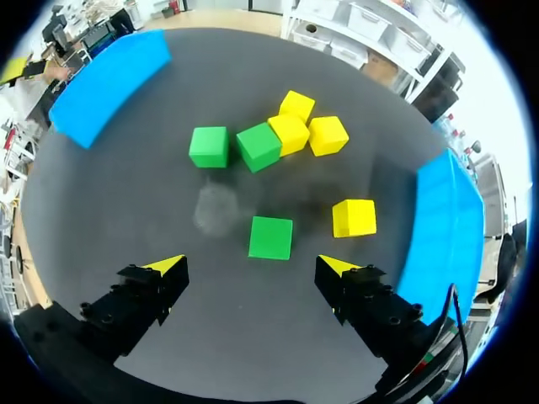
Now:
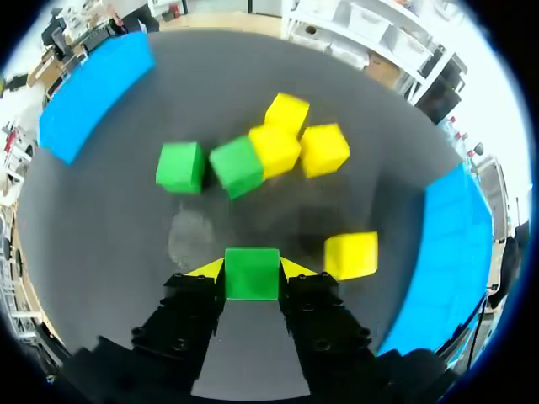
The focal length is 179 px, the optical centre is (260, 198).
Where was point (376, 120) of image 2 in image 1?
[372, 114]
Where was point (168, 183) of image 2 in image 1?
[200, 159]
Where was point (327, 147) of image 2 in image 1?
[330, 132]
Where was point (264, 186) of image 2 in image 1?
[279, 163]
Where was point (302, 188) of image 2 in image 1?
[310, 166]
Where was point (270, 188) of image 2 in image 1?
[284, 165]
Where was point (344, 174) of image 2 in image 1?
[344, 156]
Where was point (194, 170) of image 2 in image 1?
[223, 148]
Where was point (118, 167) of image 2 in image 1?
[142, 149]
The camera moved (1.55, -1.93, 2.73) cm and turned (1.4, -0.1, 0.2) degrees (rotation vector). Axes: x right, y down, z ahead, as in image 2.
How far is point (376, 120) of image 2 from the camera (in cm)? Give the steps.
Same point in image 1: (372, 114)
Lens distortion: too large to triangulate
Estimated depth ≈ 17.0 cm
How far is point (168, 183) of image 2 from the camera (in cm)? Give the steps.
Same point in image 1: (200, 159)
Lens distortion: too large to triangulate
Estimated depth ≈ 12.0 cm
